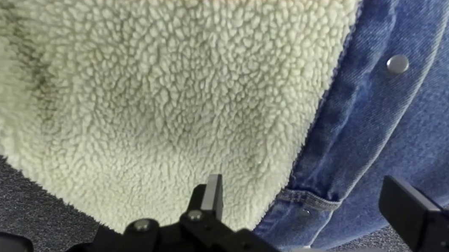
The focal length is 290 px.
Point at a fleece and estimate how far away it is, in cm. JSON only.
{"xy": [146, 93], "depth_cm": 15.5}
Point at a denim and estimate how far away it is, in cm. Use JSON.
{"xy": [419, 126], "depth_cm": 17.0}
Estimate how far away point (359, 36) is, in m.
0.14
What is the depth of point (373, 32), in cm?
14.0
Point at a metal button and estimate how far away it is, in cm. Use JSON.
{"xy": [398, 61], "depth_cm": 14.5}
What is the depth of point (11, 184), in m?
0.95
